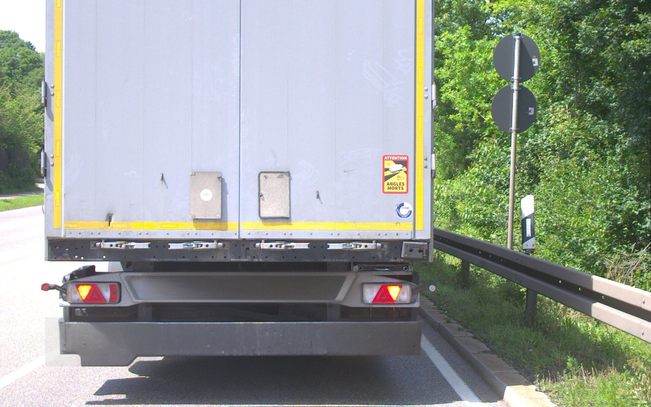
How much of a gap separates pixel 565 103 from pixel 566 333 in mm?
11490

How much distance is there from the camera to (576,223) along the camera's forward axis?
50.3 ft

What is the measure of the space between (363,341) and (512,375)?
1.52m

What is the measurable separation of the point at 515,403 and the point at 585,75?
1322 centimetres

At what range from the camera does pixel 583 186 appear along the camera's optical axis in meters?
18.0

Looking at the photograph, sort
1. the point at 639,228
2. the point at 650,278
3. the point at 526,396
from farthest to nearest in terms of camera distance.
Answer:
the point at 639,228, the point at 650,278, the point at 526,396

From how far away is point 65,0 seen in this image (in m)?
7.46

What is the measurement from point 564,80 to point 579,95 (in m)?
0.98

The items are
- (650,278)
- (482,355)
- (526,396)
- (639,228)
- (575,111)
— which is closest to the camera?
(526,396)

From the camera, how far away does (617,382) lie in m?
7.71

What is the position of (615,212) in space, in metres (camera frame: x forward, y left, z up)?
(15.59, -3.92, -0.17)

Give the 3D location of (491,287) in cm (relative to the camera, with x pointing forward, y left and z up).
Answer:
(1492, -216, -112)

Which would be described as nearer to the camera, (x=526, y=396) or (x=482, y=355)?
(x=526, y=396)

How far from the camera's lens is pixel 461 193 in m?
30.5

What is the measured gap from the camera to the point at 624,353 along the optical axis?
950 cm

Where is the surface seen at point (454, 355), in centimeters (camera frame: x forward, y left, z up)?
(1022, -115, -137)

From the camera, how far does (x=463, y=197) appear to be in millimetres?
27188

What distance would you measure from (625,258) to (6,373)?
8.80m

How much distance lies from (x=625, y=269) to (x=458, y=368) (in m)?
5.91

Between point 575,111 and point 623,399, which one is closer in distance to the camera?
point 623,399

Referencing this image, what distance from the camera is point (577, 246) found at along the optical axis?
15.1m

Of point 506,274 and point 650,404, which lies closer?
point 650,404

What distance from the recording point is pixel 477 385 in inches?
338
